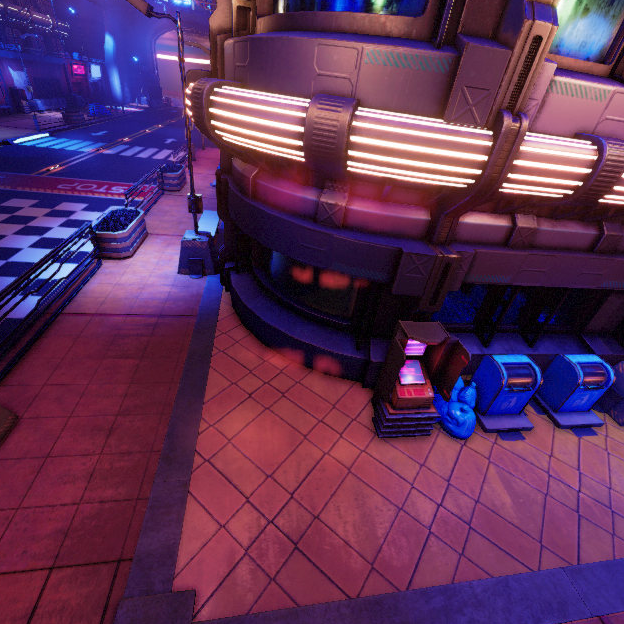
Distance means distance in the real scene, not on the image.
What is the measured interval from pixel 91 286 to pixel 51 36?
195 ft

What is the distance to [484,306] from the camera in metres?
6.94

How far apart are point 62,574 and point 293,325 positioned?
481 cm

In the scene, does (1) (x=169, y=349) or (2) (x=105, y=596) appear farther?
(1) (x=169, y=349)

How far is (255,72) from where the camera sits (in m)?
4.81

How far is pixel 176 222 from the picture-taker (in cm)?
1264

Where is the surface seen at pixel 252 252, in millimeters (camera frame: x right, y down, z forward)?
(-1487, -1481, 8003)

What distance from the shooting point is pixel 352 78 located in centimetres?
404

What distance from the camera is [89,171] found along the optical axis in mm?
17698

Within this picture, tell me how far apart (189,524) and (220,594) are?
89cm

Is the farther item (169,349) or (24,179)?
(24,179)

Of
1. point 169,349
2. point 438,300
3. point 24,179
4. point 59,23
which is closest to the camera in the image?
point 438,300

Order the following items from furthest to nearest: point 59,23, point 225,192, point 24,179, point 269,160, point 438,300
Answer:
point 59,23
point 24,179
point 225,192
point 269,160
point 438,300

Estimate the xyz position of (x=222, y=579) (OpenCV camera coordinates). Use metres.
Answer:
(-1.05, 3.13, 3.73)

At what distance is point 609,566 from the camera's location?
4.32m

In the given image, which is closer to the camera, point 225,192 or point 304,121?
point 304,121

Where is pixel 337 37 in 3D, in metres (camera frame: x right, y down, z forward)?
(0.32, -3.42, 4.01)

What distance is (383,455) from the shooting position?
209 inches

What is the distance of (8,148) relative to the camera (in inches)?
774

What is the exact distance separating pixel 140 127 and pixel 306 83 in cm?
3754

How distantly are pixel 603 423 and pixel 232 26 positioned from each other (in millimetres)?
10246

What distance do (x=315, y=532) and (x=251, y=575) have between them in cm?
91

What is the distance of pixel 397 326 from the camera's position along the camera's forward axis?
518 cm
